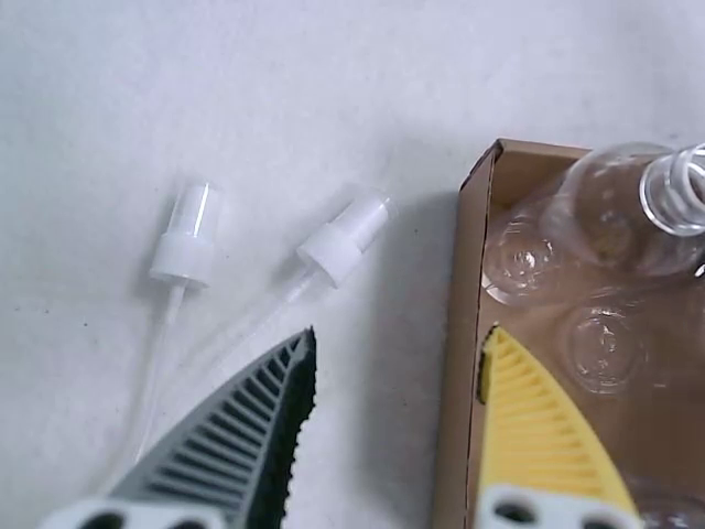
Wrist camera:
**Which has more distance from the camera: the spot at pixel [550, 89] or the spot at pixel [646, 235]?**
The spot at pixel [550, 89]

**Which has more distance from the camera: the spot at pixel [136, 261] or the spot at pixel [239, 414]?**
The spot at pixel [136, 261]

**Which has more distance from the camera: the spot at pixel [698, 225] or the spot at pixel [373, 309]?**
The spot at pixel [373, 309]

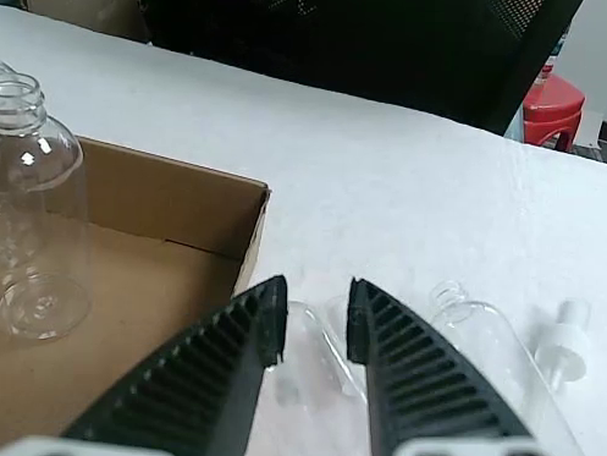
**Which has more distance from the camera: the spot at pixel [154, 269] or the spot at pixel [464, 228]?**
The spot at pixel [464, 228]

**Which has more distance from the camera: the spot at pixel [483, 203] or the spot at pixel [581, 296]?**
The spot at pixel [483, 203]

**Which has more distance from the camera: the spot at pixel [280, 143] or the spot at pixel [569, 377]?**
The spot at pixel [280, 143]

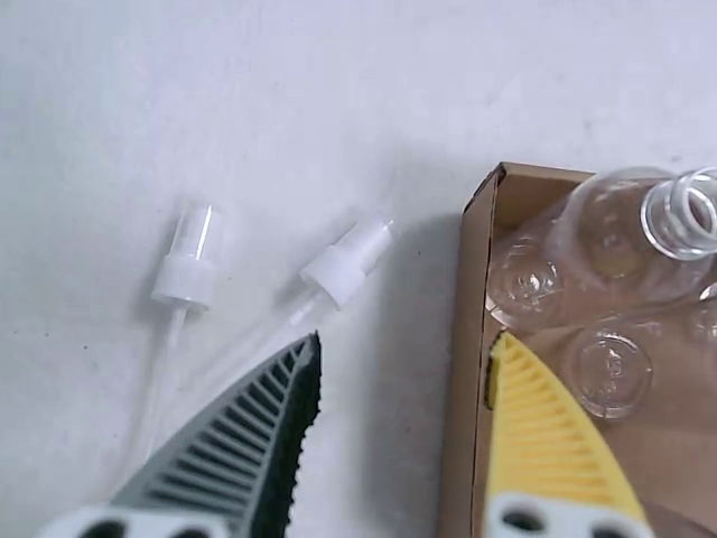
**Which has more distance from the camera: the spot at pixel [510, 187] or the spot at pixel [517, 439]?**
The spot at pixel [510, 187]

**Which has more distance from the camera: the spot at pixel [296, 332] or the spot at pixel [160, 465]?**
The spot at pixel [296, 332]

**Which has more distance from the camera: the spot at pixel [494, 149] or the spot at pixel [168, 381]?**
The spot at pixel [494, 149]

